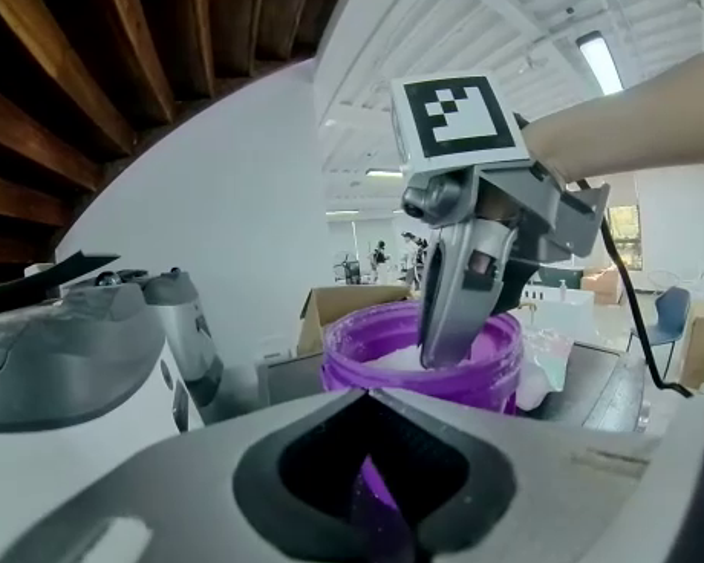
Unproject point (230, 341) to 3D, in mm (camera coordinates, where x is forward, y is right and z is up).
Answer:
(1255, -710, -354)

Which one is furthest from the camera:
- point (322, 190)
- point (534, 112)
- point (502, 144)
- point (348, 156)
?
point (348, 156)

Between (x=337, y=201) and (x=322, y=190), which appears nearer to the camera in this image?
(x=322, y=190)

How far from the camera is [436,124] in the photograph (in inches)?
3.99

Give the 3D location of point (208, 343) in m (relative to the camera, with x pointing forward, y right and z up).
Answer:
(0.954, -0.652, -0.284)

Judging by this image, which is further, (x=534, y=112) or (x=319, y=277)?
(x=534, y=112)

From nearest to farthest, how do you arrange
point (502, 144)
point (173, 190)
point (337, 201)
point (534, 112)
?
point (502, 144) < point (173, 190) < point (534, 112) < point (337, 201)

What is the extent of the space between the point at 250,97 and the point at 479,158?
1.626 meters

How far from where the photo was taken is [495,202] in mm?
106

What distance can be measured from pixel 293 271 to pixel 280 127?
0.913 meters

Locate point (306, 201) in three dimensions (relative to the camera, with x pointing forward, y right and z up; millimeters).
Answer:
(1405, -287, 507)

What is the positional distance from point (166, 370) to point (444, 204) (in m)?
0.471

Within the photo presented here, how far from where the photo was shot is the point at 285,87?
1.215 m

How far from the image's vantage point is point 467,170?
10.3cm

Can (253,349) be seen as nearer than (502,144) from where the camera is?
No

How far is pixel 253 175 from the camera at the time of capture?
48.21 inches

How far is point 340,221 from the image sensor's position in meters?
4.822

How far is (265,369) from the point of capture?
48.4 cm

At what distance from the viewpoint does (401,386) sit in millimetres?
123

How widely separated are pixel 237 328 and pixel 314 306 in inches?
25.57

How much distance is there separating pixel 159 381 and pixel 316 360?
12.24 inches

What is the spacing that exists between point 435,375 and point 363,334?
0.139 m

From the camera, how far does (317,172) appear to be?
1.417 meters
